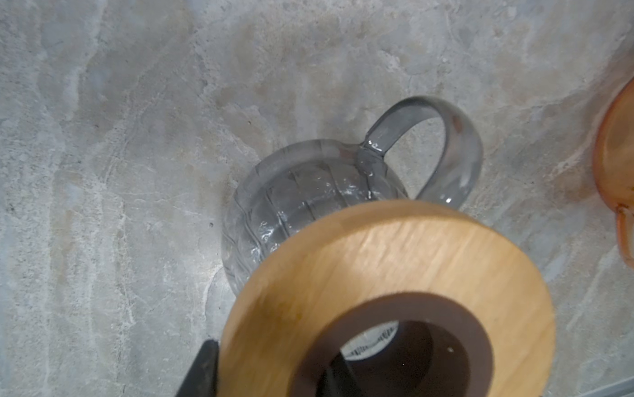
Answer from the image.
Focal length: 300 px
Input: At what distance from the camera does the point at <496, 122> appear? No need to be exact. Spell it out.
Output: twenty centimetres
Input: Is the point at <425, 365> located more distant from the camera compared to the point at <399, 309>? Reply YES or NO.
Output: YES
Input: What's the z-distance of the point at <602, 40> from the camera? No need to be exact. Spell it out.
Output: twenty-one centimetres
